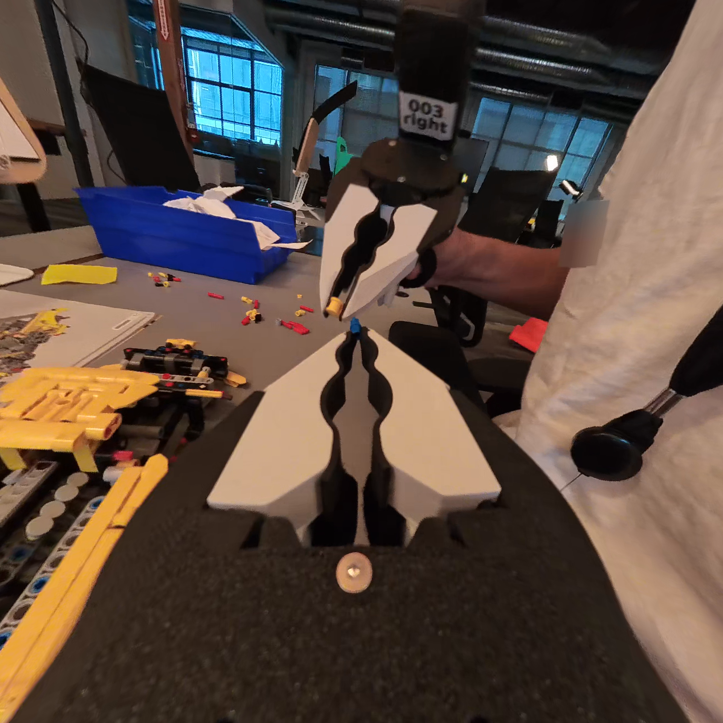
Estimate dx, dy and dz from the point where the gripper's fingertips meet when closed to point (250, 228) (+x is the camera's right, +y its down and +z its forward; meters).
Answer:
(-0.169, -0.190, 0.311)

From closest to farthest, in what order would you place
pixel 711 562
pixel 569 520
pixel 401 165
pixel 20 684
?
pixel 569 520 → pixel 20 684 → pixel 711 562 → pixel 401 165

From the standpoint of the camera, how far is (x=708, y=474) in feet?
0.46

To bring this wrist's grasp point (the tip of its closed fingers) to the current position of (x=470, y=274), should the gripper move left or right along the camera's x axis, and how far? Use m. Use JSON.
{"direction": "right", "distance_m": 0.118}

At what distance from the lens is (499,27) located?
3.80 m

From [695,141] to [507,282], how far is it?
17.2cm

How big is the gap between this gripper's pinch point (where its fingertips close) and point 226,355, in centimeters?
23.4

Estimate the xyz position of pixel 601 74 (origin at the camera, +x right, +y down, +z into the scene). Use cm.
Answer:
(326.3, -389.8, 412.3)

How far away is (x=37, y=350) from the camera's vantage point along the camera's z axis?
28.5cm

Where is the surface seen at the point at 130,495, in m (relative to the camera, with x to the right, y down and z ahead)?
(-0.109, 0.063, 0.143)

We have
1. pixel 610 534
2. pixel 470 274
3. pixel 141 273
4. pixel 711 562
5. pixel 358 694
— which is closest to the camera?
pixel 358 694

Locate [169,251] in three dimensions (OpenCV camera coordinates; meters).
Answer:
(-0.319, -0.183, 0.503)

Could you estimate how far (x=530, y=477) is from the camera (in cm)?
6.9

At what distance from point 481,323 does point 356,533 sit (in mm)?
1141

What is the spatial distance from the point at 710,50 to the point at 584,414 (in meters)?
0.22

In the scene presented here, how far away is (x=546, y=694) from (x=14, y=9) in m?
5.62

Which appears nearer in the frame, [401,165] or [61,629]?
[61,629]

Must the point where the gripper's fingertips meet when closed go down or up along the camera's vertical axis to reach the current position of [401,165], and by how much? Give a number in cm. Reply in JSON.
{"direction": "up", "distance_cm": 12.6}

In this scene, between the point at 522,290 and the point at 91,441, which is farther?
the point at 522,290

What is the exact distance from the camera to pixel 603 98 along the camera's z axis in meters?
4.92

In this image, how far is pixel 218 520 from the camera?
0.200 ft

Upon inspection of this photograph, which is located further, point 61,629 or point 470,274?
point 470,274

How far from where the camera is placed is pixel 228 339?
0.36 meters

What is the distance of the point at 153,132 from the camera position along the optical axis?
4.023 feet

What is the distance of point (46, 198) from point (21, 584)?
5117mm

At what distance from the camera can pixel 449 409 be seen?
0.09 meters

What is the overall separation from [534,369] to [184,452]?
260 millimetres
